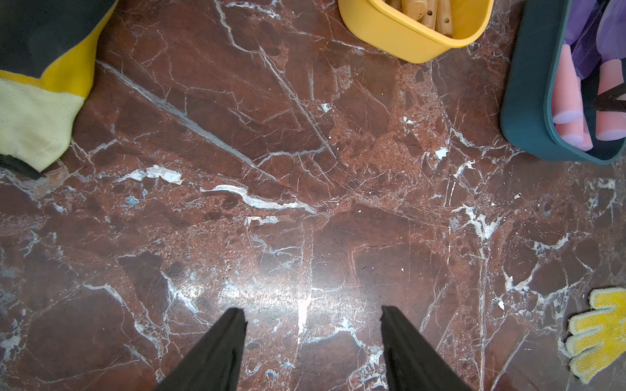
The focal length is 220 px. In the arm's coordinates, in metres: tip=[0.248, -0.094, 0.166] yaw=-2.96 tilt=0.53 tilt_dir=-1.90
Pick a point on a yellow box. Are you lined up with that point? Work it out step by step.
Yellow box: pixel (379, 25)
Where the gripper would land: (273, 240)
Offset right in the image ≈ 0.103 m
Offset up in the image ≈ 0.209 m
Image right, in the arm's axes = (cos(yaw), sin(yaw)) = (cos(-2.96), sin(-2.96)) = (-0.984, -0.181)
Image up, in the arm's axes = (-sin(yaw), cos(yaw)) = (0.181, -0.984)
Move = offset right × image right + offset up × image up = 0.103 × (-0.984, -0.181) + 0.209 × (0.181, -0.984) = (-0.064, -0.224) m
Goal = tip + move = (0.248, -0.094) + (-0.064, -0.224) = (0.184, -0.318) m
Distance to move = √((-0.064)² + (-0.224)²) = 0.233 m
Lined up (within 0.02 m)? 0.233 ≥ 0.02, so no
